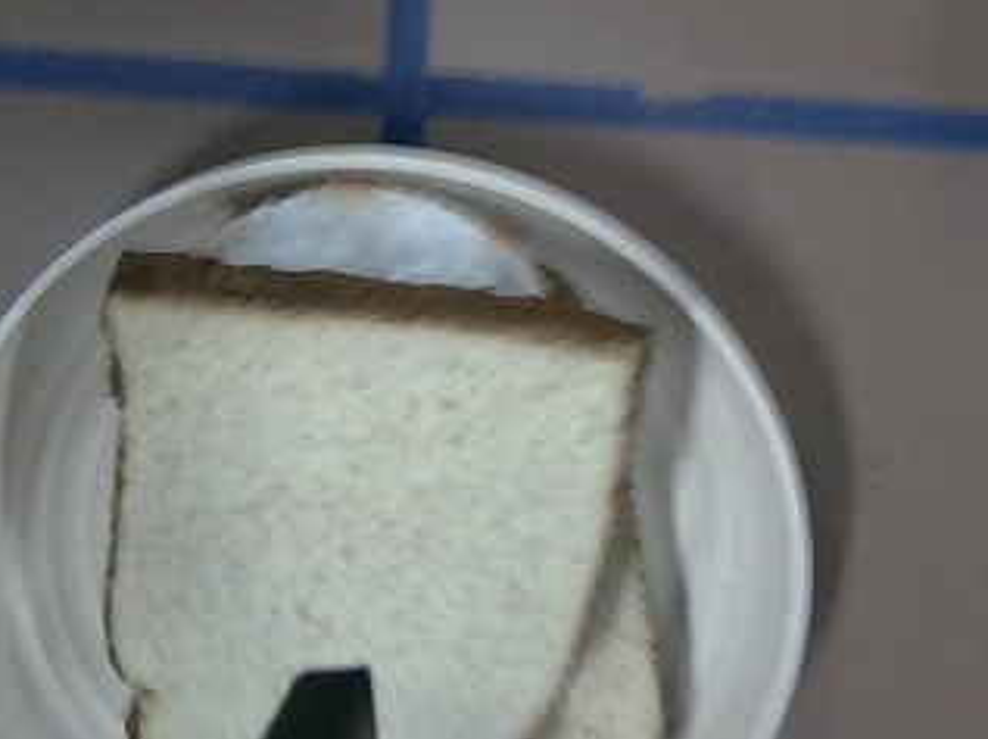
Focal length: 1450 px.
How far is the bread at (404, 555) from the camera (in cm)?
30.3
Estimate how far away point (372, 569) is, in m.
0.313
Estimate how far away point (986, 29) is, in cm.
33.6
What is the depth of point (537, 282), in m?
0.320
